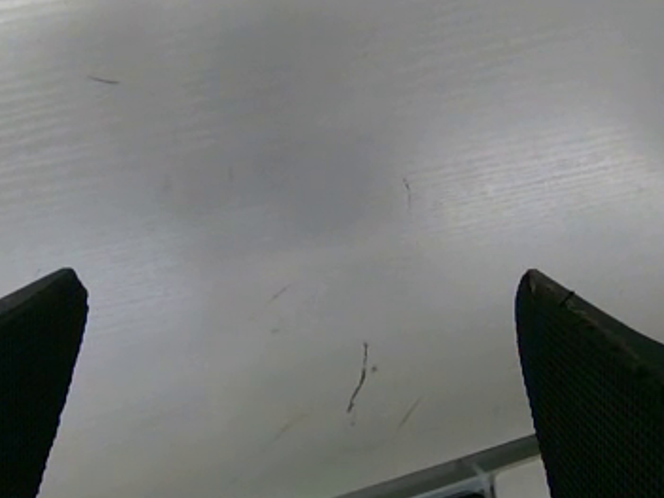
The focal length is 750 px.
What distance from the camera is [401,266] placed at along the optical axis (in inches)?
14.74

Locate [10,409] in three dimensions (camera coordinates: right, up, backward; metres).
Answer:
(-0.049, -0.024, -0.114)

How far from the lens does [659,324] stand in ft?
1.430

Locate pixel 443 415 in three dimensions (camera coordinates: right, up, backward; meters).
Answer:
(0.061, -0.091, -0.416)

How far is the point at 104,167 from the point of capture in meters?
0.317

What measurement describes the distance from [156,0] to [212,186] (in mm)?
84

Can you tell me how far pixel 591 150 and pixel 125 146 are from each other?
0.231 metres

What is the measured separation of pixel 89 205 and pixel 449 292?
0.183 metres

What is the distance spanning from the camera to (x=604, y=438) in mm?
102

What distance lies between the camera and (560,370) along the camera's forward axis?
119 millimetres

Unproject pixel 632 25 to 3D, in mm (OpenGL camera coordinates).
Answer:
(149, 111, -361)

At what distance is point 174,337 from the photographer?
0.355m

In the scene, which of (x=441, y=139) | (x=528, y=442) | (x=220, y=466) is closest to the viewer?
(x=441, y=139)

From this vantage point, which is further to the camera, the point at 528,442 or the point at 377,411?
the point at 528,442

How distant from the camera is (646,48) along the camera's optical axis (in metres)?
0.368

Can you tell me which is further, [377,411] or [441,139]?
[377,411]

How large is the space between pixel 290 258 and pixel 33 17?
0.154 metres

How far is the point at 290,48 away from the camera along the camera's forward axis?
320mm

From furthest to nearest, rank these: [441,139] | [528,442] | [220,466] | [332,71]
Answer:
[528,442], [220,466], [441,139], [332,71]

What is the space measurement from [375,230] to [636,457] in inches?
10.80

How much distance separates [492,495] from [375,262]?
169 mm

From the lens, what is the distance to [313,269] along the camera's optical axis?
0.362 meters

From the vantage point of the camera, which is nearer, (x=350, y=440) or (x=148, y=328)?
(x=148, y=328)
